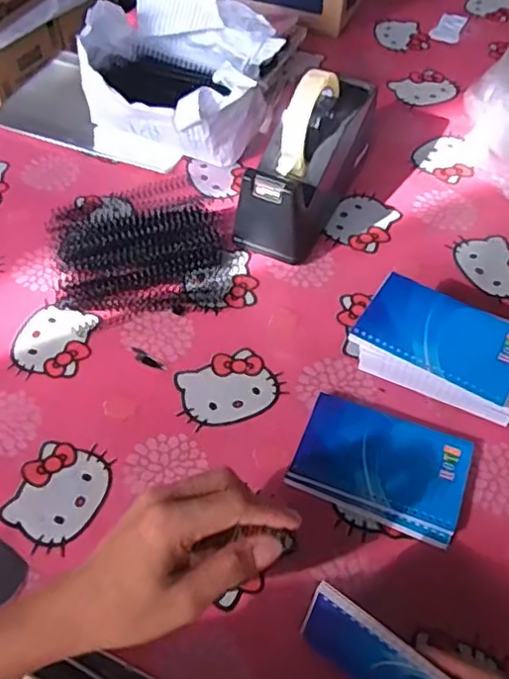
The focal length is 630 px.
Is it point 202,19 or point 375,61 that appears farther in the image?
point 375,61

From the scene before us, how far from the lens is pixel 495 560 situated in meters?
0.45

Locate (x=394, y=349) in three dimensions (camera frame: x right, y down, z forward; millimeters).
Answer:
(113, 9, 503)

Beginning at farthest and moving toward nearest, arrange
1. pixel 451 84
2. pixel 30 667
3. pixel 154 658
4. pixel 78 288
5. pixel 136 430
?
pixel 451 84 > pixel 78 288 > pixel 136 430 > pixel 154 658 > pixel 30 667

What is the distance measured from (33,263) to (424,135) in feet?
1.58

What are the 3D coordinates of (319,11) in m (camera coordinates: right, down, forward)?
(0.091, -0.460, 0.892)

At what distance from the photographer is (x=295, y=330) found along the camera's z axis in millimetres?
588

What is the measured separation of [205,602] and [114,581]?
5.1 cm

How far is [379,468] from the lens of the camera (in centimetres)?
48.7

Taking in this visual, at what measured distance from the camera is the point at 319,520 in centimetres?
47.6

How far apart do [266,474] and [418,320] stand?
178mm

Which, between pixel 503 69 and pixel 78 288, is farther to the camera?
pixel 503 69

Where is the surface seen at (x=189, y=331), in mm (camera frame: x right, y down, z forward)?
(-61, -8, 590)

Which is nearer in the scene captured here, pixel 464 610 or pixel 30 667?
pixel 30 667

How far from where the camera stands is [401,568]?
45.2 centimetres

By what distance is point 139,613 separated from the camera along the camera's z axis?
332 mm

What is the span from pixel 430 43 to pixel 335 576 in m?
0.77

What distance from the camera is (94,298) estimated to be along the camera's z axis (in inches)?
23.80

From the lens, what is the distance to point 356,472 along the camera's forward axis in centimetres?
48.4

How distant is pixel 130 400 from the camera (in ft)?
1.77

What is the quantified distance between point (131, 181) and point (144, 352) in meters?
0.25

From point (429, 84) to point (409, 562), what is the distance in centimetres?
63.6

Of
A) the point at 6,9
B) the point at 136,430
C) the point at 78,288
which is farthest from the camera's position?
the point at 6,9
